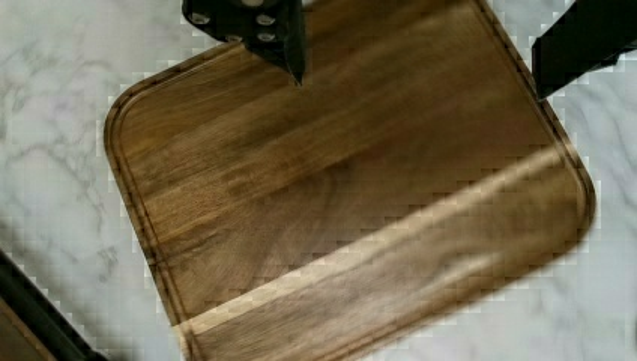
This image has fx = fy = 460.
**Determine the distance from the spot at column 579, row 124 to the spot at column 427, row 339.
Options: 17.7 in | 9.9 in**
9.9 in

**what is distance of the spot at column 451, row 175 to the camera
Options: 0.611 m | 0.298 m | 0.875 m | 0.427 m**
0.427 m

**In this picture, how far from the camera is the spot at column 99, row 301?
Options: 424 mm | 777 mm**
424 mm

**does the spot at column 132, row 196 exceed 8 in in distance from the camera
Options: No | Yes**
Yes

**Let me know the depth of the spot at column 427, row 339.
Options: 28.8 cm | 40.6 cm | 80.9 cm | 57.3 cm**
40.6 cm

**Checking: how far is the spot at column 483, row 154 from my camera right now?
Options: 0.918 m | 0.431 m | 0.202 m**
0.431 m

